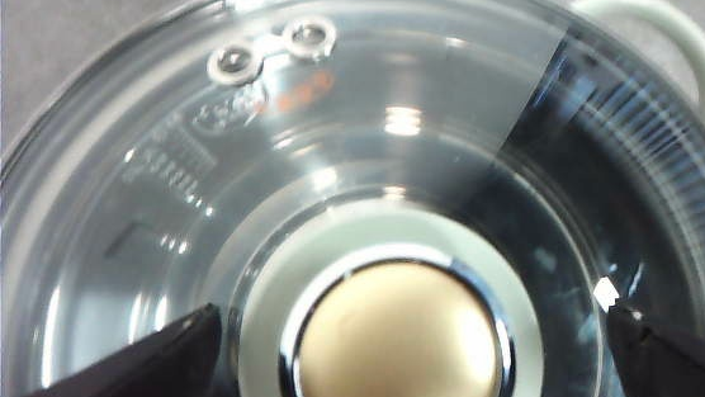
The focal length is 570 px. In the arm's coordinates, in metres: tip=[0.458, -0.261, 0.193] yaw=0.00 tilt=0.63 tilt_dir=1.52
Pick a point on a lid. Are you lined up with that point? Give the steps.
Lid: pixel (322, 126)
Spot straight below the gripper: (414, 320)
Offset right in the picture ≈ -0.030 m
Offset up in the picture ≈ 0.070 m
Picture right, in the arm's axes = (cos(yaw), sin(yaw)) = (cos(0.00), sin(0.00)) = (1.000, 0.000)
Picture up, in the arm's axes = (-sin(yaw), cos(yaw)) = (0.000, 1.000)
Move = offset right · picture right + offset up · picture up = -0.030 · (1.000, 0.000) + 0.070 · (0.000, 1.000) = (-0.030, 0.070) m
New position = tip + move = (0.458, -0.261) + (-0.030, 0.070) = (0.428, -0.191) m
Distance to move = √((-0.030)² + 0.070²) = 0.076 m
Lined up (within 0.02 m)? 0.076 ≥ 0.02, so no
